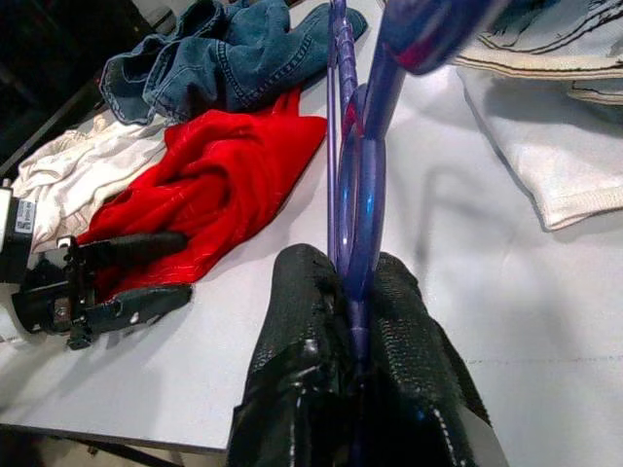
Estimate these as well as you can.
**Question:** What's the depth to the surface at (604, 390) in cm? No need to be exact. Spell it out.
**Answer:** Thirteen centimetres.

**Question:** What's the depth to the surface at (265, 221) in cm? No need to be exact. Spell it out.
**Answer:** Twenty-nine centimetres.

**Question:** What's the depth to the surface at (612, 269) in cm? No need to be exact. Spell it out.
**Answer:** Sixteen centimetres.

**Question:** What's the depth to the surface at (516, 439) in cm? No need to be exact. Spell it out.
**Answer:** Fourteen centimetres.

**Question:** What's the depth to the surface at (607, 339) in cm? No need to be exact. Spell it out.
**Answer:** Fourteen centimetres.

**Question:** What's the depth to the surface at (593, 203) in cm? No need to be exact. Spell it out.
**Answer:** Seventeen centimetres.

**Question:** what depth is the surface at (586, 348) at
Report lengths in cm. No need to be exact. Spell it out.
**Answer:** Fourteen centimetres.

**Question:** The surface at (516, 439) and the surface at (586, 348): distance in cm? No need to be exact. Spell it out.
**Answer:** Four centimetres.

